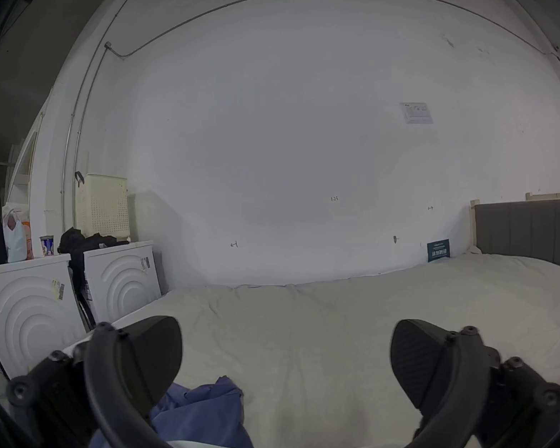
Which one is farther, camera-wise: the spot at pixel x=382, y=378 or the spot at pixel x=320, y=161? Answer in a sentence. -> Of the spot at pixel x=382, y=378 and the spot at pixel x=320, y=161, the more distant from the viewpoint is the spot at pixel x=320, y=161.
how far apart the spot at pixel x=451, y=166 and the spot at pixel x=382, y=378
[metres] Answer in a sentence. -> Going straight from the spot at pixel x=451, y=166 to the spot at pixel x=382, y=378 covers 1.337m.
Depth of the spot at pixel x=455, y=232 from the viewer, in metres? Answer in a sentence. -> Seen from the camera, the spot at pixel x=455, y=232 lies at a depth of 0.999m.
